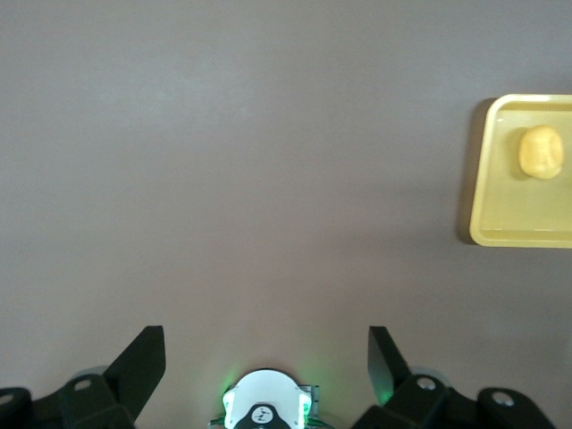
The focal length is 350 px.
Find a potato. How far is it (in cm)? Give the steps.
Pixel: (541, 152)
Edges: (540, 126), (540, 179)
Span in the image = 179 - 126 = 53 px
Real span ~ 8.5 cm
Depth = focal length * real span / span in the image = 350 * 8.5 / 53 = 56.1 cm
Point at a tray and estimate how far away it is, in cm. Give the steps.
Pixel: (482, 235)
Edges: (515, 94), (515, 247)
Span in the image = 247 - 94 = 153 px
Real span ~ 26.4 cm
Depth = focal length * real span / span in the image = 350 * 26.4 / 153 = 60.4 cm
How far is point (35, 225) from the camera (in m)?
0.668
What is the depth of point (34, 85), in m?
0.605
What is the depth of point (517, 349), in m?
0.686
